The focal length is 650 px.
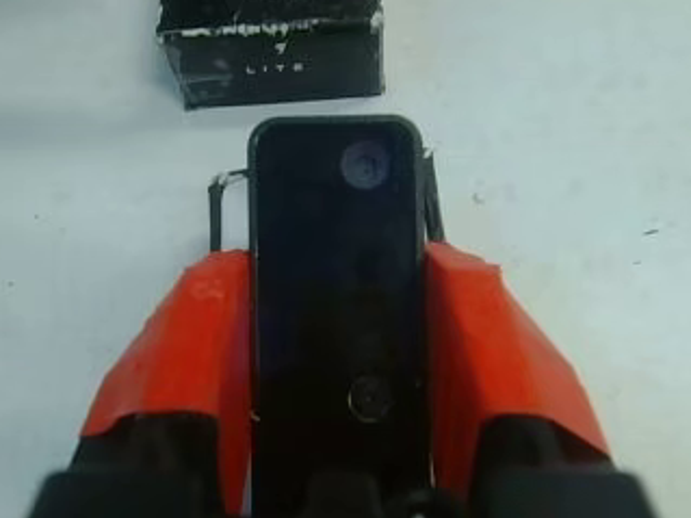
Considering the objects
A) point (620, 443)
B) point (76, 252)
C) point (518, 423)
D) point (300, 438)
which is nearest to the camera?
point (518, 423)

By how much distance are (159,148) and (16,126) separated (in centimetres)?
4.1

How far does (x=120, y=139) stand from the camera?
0.18 metres

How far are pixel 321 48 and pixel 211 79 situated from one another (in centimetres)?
3.0

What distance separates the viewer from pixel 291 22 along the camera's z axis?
0.525 ft

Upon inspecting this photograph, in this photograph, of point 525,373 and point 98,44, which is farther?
point 98,44

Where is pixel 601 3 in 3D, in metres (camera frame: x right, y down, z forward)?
(0.072, -0.072, 0.191)

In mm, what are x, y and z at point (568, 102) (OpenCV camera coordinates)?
(59, -41, 176)

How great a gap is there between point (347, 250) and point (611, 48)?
4.54 inches

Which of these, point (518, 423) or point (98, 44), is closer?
point (518, 423)

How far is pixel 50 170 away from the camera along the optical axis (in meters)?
0.17

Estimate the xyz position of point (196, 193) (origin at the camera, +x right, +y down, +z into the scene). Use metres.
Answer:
(-0.039, -0.017, 0.168)

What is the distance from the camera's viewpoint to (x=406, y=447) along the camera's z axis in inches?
4.23

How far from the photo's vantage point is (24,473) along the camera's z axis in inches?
5.33

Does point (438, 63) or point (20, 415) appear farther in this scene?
point (438, 63)

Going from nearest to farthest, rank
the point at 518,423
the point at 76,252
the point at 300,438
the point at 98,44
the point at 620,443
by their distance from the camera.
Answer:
the point at 518,423, the point at 300,438, the point at 620,443, the point at 76,252, the point at 98,44

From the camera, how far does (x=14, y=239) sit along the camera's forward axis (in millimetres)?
163

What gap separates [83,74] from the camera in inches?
7.40

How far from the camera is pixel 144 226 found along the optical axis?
0.16 meters

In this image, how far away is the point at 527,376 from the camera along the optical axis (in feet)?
0.27

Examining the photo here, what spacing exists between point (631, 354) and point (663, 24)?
3.88 inches

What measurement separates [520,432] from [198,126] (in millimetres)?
133

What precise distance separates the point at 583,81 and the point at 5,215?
0.16 meters
